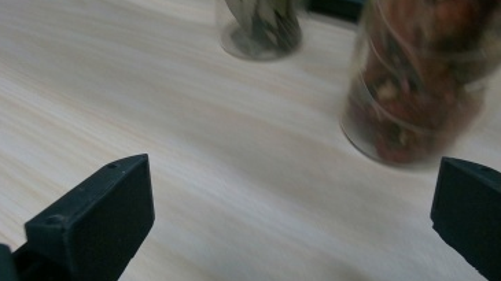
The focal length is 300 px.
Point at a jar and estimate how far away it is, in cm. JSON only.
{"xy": [260, 6], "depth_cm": 17.6}
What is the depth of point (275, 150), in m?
0.156
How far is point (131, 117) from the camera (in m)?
0.172
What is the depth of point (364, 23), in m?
0.119
